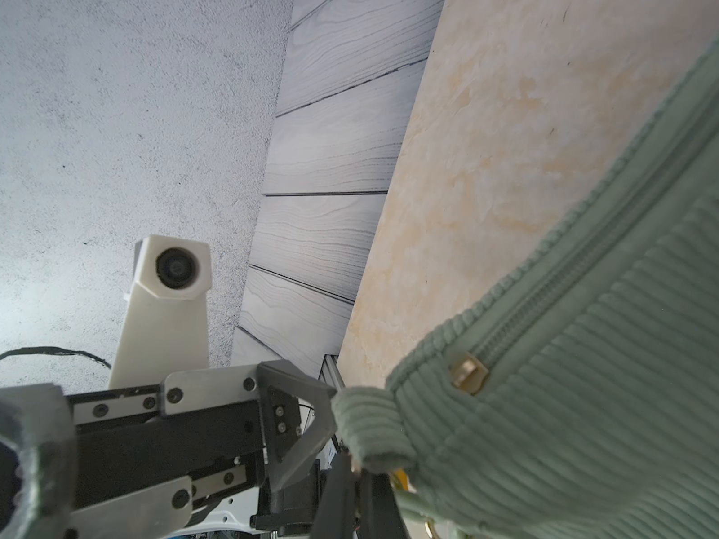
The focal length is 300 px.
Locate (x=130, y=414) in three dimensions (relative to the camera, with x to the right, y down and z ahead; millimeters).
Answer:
(-109, 65, 138)

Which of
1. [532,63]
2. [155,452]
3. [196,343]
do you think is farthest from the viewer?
[532,63]

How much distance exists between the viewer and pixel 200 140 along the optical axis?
0.524 meters

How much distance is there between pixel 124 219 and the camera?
51.4 centimetres

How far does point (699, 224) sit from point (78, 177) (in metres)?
0.669

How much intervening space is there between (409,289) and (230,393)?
1.012ft

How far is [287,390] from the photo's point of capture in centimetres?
15.3

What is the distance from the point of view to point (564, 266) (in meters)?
0.070

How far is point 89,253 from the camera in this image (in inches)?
20.00

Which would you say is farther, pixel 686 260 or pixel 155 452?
pixel 155 452

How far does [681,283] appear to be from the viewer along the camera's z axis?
6.4 cm

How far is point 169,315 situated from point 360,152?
19.33 inches

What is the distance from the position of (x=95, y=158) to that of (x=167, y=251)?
1.566 ft

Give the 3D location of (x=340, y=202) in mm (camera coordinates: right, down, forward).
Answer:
(-38, -120, 597)

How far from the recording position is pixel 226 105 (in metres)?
0.523

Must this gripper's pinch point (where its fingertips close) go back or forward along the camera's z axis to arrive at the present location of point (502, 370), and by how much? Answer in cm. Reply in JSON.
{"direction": "back", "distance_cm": 2.1}

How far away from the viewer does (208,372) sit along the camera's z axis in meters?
0.154

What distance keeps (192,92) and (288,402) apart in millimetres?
528

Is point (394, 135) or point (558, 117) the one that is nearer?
point (558, 117)

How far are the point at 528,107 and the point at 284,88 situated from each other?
1.316 feet

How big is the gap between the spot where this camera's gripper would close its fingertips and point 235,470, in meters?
0.101

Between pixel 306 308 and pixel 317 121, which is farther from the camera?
pixel 306 308

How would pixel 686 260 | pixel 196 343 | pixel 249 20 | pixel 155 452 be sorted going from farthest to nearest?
pixel 249 20
pixel 196 343
pixel 155 452
pixel 686 260

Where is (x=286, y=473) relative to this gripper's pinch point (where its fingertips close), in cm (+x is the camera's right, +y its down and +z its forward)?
(-3.5, 3.9, 5.3)

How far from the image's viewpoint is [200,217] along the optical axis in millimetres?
560

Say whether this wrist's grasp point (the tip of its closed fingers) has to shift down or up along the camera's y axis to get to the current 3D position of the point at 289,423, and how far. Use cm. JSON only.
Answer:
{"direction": "down", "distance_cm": 2.3}

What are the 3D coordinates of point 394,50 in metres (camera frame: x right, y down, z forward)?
(0.059, -0.348, 0.541)
